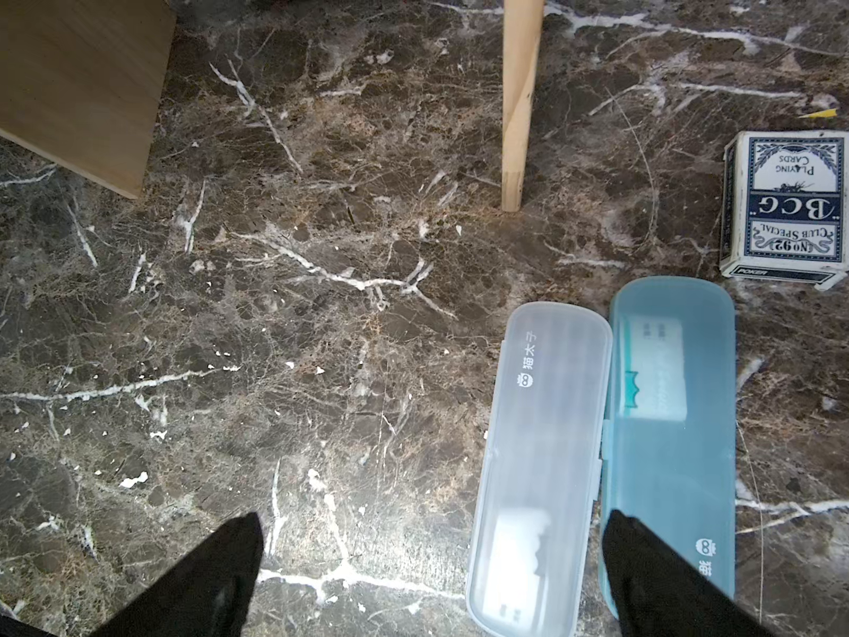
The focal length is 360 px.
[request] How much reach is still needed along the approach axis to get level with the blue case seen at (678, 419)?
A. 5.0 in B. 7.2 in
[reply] A
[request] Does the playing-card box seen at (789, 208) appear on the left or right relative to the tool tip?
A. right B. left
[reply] A
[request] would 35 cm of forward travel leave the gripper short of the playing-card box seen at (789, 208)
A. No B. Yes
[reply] A
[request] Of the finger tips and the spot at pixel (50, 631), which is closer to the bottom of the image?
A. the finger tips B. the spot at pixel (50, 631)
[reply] B
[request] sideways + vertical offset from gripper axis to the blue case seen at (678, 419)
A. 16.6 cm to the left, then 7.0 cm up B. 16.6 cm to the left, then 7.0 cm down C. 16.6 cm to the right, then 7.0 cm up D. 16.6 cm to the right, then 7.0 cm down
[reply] D
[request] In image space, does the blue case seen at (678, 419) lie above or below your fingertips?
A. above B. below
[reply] A
